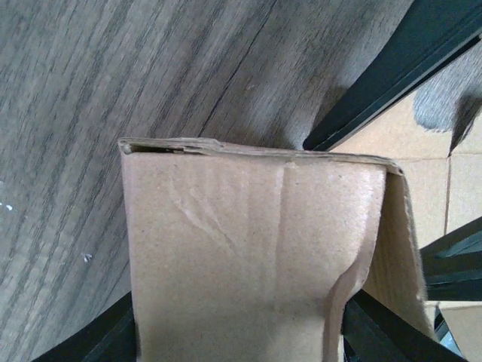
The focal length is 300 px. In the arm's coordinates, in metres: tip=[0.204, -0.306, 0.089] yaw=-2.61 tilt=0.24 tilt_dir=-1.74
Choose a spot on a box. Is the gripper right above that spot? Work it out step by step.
Box: at (254, 241)
Going straight down, the gripper lands at: (245, 291)
Gap right in the image ≈ -0.001 m
Gap up in the image ≈ 0.027 m
Image right, in the arm's axes = (cos(yaw), sin(yaw)) = (cos(-2.61), sin(-2.61)) = (-0.862, -0.507)
Image up, in the arm's axes = (-sin(yaw), cos(yaw)) = (0.507, -0.862)
Move = gap right × image right + gap up × image up = -0.001 × (-0.862, -0.507) + 0.027 × (0.507, -0.862) = (0.015, -0.023) m
Target = tip + move = (0.204, -0.306) + (0.015, -0.023) = (0.219, -0.329) m
Length of the move = √(0.015² + (-0.023)²) = 0.027 m
Lined up (within 0.02 m)? 0.027 ≥ 0.02, so no
